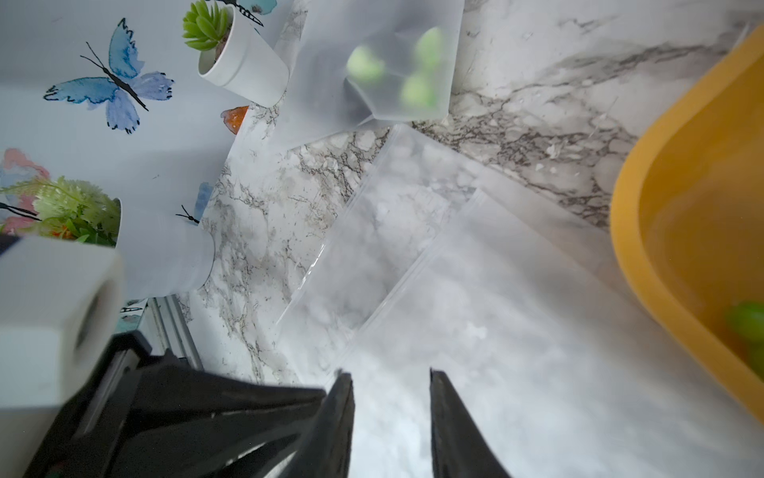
From the viewpoint of this photo, the yellow tub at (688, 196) is 14 cm away.
Before approaching the yellow tub, the arm must first move 16 cm right and 4 cm up.
